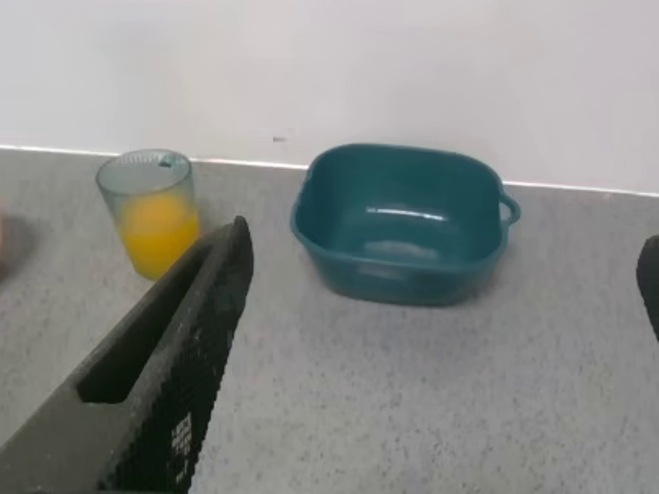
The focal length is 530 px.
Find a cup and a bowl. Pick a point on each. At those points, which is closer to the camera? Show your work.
Cup: pixel (139, 172), depth ≈ 52.8 cm
Bowl: pixel (398, 223), depth ≈ 63.5 cm
Depths: 52.8 < 63.5
Closer: cup
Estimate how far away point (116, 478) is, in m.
0.067
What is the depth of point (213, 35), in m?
0.625
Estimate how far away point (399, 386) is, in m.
0.465
